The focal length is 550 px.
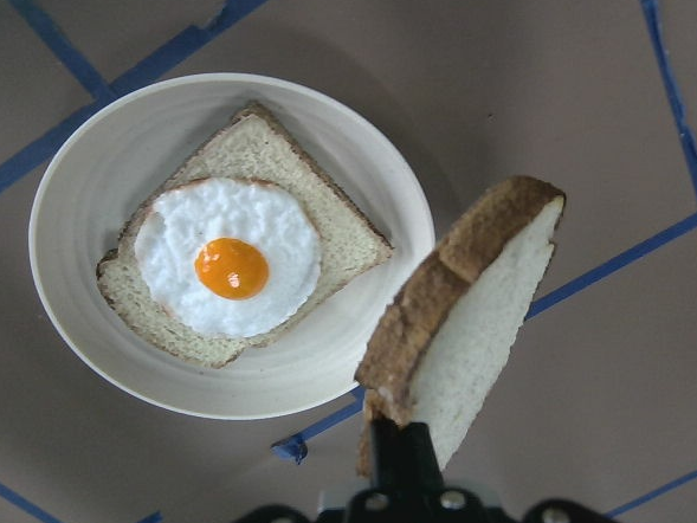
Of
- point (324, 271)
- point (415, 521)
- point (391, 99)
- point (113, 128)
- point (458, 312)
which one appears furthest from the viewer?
point (324, 271)

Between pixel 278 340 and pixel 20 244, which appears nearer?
pixel 20 244

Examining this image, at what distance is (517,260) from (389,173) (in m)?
0.110

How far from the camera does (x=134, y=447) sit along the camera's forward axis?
1.201ft

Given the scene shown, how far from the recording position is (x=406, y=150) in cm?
28.2

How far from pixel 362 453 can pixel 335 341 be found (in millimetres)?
163

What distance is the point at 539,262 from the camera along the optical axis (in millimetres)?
180

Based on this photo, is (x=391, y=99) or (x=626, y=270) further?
(x=626, y=270)

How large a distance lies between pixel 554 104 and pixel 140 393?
0.884 ft

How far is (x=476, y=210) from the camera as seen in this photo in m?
0.172

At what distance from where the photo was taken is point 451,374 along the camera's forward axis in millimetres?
172

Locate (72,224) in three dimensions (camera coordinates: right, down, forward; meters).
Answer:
(-0.132, -0.018, 0.266)

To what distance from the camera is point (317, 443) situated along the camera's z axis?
38.4 cm

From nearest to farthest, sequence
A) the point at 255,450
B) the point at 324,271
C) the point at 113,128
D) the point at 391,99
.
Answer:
the point at 113,128 < the point at 391,99 < the point at 324,271 < the point at 255,450

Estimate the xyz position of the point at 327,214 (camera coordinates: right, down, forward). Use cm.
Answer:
(-1.1, -2.3, 27.4)

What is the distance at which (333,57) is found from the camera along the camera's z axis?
0.255m

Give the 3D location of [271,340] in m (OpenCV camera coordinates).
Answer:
(-0.043, 0.045, 0.312)

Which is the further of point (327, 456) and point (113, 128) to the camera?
point (327, 456)

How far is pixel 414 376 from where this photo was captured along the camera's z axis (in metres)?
0.158

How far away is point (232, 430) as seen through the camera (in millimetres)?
368

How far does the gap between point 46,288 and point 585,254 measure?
0.970ft

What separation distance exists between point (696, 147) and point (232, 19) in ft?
0.839

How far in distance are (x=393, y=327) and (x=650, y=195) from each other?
22.7 cm
